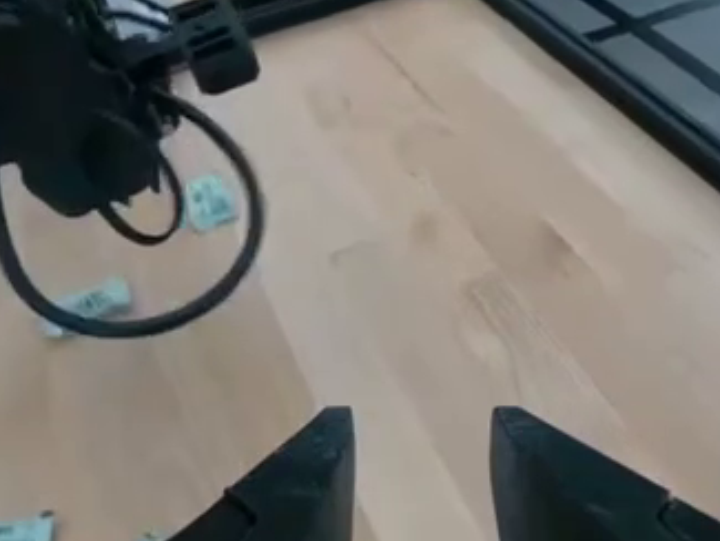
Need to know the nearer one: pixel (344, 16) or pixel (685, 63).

Pixel (344, 16)

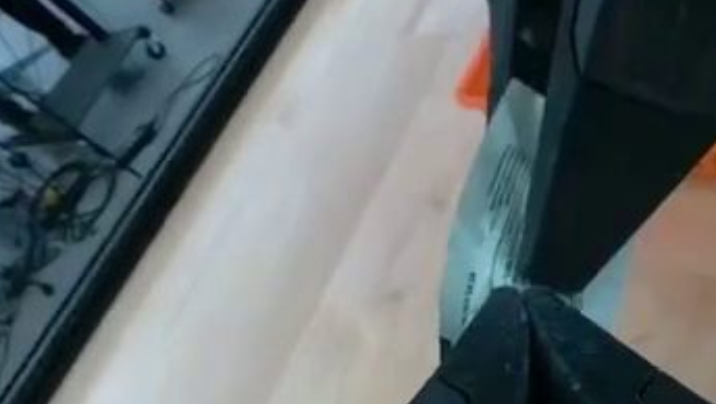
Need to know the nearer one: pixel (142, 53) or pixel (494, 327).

Pixel (494, 327)

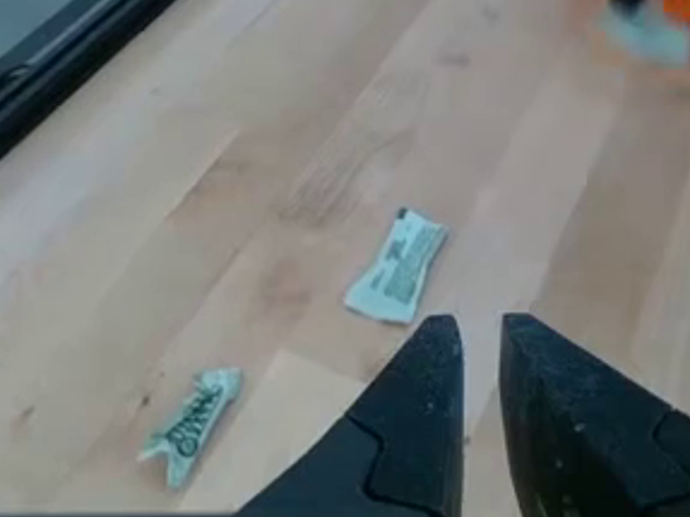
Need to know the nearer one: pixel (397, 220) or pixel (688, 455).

Pixel (688, 455)

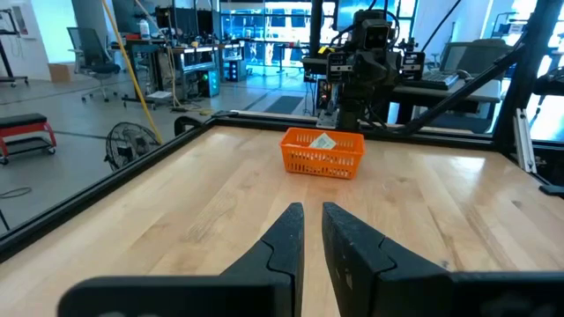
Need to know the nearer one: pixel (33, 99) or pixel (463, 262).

Pixel (463, 262)

